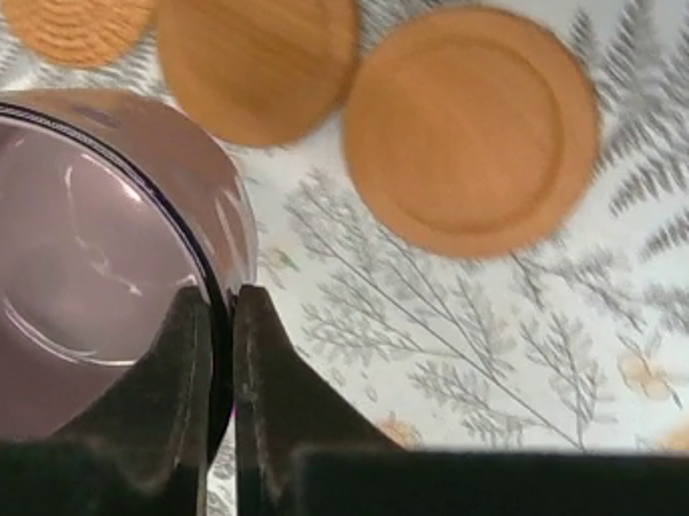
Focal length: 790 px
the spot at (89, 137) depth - 12.6 centimetres.
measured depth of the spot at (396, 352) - 32.9 centimetres.
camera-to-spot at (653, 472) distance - 3.6 centimetres.
